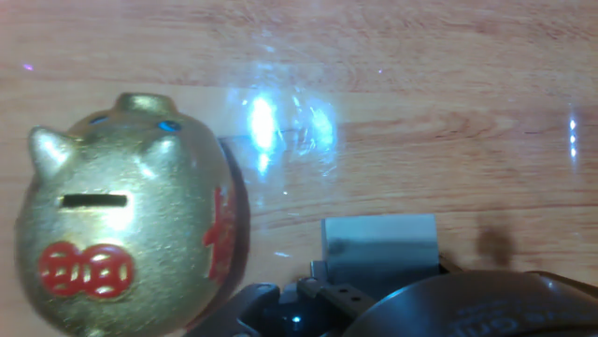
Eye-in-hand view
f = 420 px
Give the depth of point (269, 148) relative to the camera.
About 0.349 m.
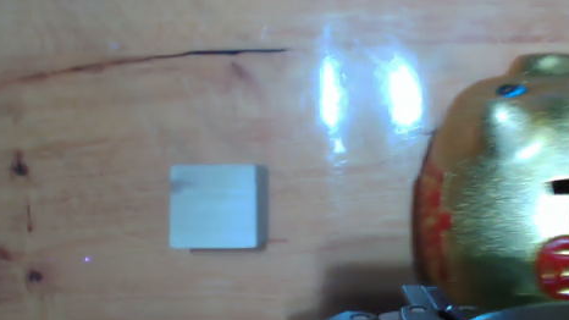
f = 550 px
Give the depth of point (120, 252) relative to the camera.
About 0.377 m.
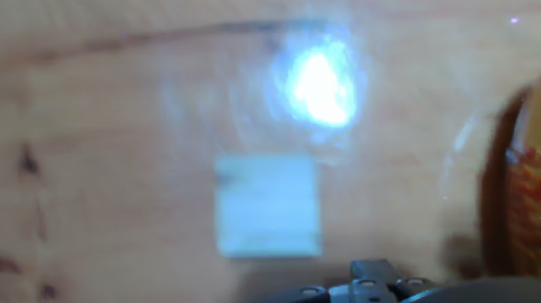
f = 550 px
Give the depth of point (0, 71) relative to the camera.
About 0.335 m.
